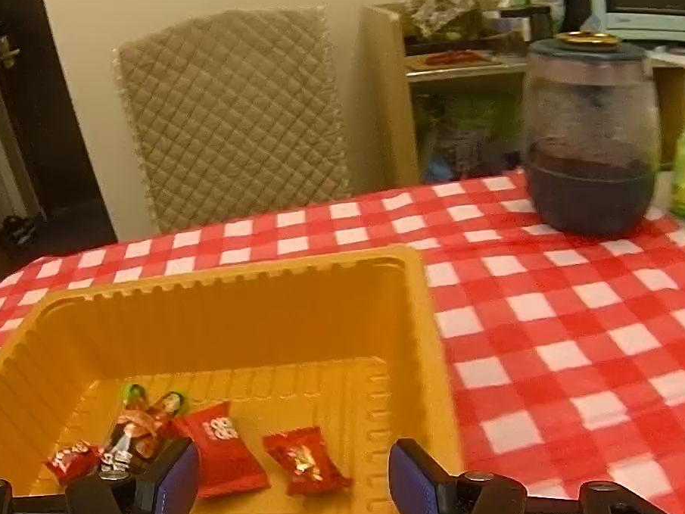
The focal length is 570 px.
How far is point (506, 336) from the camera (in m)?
0.356
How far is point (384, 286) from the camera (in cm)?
34.6
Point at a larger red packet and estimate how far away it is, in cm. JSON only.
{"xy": [225, 448], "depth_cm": 29.4}
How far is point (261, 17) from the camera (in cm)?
99.9
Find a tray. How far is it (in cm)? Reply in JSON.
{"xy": [428, 338], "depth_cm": 26.8}
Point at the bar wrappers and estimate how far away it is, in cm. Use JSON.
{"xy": [137, 431], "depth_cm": 30.9}
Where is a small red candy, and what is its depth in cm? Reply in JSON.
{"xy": [305, 462], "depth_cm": 28.0}
